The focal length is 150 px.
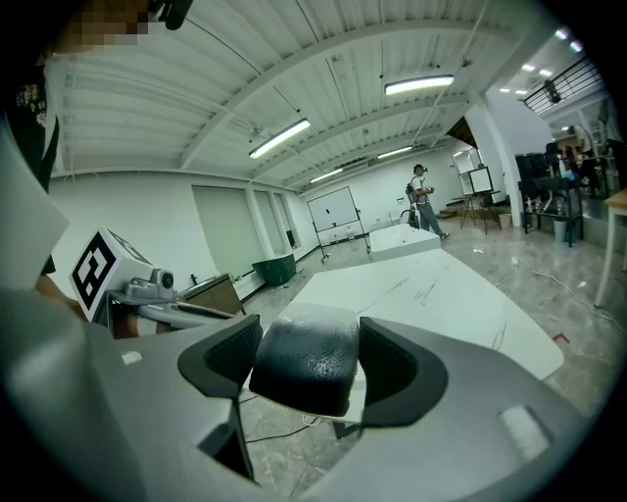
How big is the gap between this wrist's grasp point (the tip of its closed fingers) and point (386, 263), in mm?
725

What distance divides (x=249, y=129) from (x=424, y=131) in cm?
481.9

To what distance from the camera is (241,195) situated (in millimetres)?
3690

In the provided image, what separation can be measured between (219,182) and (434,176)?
21.696 ft

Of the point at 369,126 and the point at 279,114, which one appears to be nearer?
the point at 279,114

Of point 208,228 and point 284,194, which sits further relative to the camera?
point 284,194

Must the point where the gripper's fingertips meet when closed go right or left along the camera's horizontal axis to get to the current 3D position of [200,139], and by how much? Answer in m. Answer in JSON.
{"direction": "left", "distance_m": 1.619}

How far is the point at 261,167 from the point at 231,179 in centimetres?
82.2

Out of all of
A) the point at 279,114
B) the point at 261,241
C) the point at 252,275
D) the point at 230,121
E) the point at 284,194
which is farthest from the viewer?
the point at 284,194

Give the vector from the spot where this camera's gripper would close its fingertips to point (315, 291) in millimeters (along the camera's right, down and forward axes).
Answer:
(22, 150, 557)

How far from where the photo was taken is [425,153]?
3945mm

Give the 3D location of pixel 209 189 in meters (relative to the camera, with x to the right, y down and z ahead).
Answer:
(-2.283, -1.274, 2.756)

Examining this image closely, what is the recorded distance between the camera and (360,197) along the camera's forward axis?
16.524 feet

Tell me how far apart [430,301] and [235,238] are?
11.909 ft

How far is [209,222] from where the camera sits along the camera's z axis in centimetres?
267.0

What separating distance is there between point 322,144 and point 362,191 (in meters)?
2.323

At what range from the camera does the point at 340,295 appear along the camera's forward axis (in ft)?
1.863

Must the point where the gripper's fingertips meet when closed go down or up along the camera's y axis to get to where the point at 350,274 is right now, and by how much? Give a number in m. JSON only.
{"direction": "down", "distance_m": 0.084}

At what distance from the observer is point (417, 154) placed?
407.9 cm

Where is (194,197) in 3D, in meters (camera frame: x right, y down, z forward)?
(-2.343, -0.989, 2.394)

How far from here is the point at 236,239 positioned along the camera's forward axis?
3.272 m

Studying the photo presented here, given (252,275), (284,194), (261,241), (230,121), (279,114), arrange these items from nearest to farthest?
(230,121) < (279,114) < (252,275) < (261,241) < (284,194)

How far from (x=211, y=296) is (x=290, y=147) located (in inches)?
127.68

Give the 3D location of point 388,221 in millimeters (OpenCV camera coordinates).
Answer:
(2701, -941, 4905)

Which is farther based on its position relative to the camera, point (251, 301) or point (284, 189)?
point (284, 189)

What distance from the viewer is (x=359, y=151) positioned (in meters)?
4.053

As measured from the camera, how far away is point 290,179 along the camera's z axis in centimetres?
480.1
